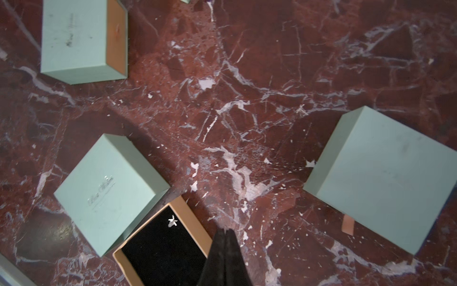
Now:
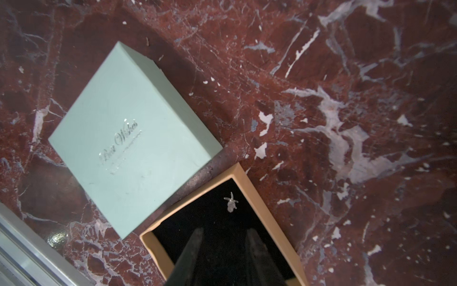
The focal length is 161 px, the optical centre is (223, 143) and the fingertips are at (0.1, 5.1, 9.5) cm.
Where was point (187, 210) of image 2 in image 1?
[145, 231]
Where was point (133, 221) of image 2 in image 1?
[108, 242]
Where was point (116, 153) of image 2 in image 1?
[99, 197]
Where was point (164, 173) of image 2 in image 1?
[128, 207]
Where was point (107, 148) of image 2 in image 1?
[93, 194]
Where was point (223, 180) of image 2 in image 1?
[163, 208]
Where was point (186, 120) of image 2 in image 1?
[142, 173]
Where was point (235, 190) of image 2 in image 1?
[173, 213]
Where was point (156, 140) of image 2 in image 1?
[124, 187]
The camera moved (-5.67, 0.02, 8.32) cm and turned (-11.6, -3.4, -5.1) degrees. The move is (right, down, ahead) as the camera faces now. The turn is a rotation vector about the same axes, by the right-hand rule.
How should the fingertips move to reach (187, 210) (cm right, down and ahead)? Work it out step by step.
Same point in image 1: (145, 231)
Lens distortion: small
Corrected for the turn = (145, 231) rotated by (11.6, 3.4, 5.1) degrees = (157, 185)
Parallax in x = 157 - 187 = -30 px
Pixels from centre = 157 - 223 = -66 px
Depth = (focal length * move right - pixels from centre * move ahead) / parallax = (161 * (-5.67) - (-66) * 8.32) / (-30) = (-912.87 - (-549.12)) / (-30) = -363.75 / (-30) = 12.1 cm
Right of the camera: about -2.7 cm
Down from the camera: about 4.7 cm
From the fingertips = (right, down, depth) - fingertips = (-2.7, 4.7, 12.1) - (0.1, 5.1, 9.5) = (-2.8, -0.4, 2.6) cm
Between the fingers? no
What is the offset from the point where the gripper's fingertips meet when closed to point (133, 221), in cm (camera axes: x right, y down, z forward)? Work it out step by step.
Same point in image 1: (108, 242)
Lens distortion: small, but non-square pixels can throw off triangulation
Depth: about 11.4 cm
Right of the camera: about -6.3 cm
Down from the camera: about 5.1 cm
From the fingertips = (right, down, depth) - fingertips = (-6.3, 5.1, 11.4) - (0.1, 5.1, 9.5) = (-6.4, 0.0, 1.9) cm
Between the fingers? no
